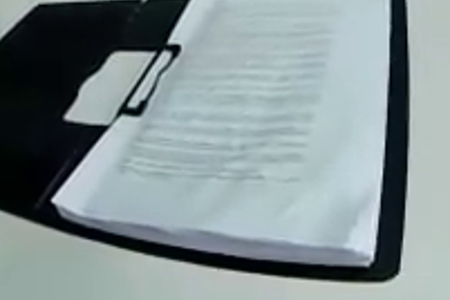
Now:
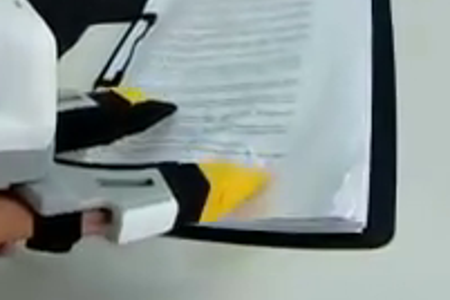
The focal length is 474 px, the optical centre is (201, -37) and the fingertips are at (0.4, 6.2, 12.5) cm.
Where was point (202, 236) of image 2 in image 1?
[214, 262]
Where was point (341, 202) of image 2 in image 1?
[352, 237]
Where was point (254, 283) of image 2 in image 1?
out of view
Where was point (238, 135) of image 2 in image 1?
[255, 164]
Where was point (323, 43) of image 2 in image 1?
[341, 81]
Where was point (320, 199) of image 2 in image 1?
[332, 231]
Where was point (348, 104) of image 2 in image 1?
[362, 140]
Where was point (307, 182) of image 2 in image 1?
[320, 213]
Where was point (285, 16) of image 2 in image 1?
[305, 54]
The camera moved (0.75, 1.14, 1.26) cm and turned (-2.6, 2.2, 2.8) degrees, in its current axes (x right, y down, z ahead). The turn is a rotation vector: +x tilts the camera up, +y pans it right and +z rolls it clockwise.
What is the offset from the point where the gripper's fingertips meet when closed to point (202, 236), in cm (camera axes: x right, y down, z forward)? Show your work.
Same point in image 1: (214, 262)
Lens distortion: too large to triangulate
Depth ~ 23.3 cm
Right of the camera ~ 0.1 cm
Down from the camera ~ 15.2 cm
Offset = (right, down, depth) - fingertips = (0.1, 15.2, 23.3) - (0.4, 6.2, 12.5) = (-0.3, 9.0, 10.8) cm
If I closed now, would that point be between the fingertips? no
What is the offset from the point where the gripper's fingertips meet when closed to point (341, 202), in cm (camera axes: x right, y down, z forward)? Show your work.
Same point in image 1: (352, 237)
Lens distortion: too large to triangulate
Depth ~ 21.1 cm
Right of the camera ~ 7.1 cm
Down from the camera ~ 12.2 cm
Offset = (right, down, depth) - fingertips = (7.1, 12.2, 21.1) - (0.4, 6.2, 12.5) = (6.7, 6.0, 8.6) cm
If I closed now, would that point be between the fingertips? no
